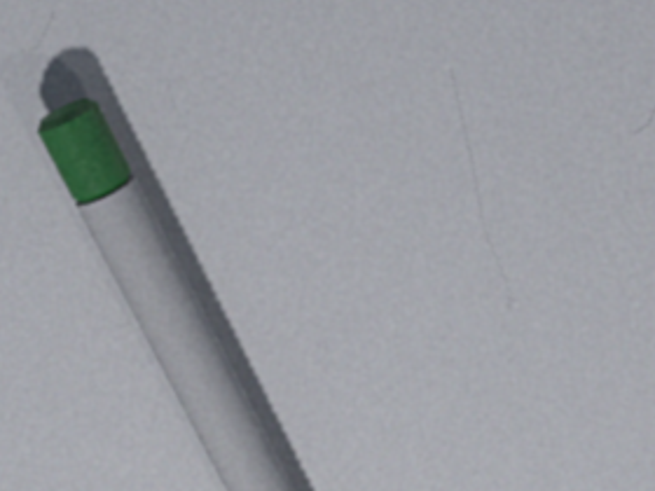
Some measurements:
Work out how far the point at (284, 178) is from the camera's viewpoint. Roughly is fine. The point at (284, 178) sits about 175 mm away.
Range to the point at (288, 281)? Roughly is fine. Looks like 180 mm.
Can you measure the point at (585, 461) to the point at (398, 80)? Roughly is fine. roughly 66 mm
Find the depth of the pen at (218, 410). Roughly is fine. I'd estimate 177 mm.
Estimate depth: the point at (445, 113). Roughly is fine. Somewhere near 173 mm.
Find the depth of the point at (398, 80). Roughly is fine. The depth is 171 mm.
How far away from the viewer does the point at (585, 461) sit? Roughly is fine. Its depth is about 193 mm.
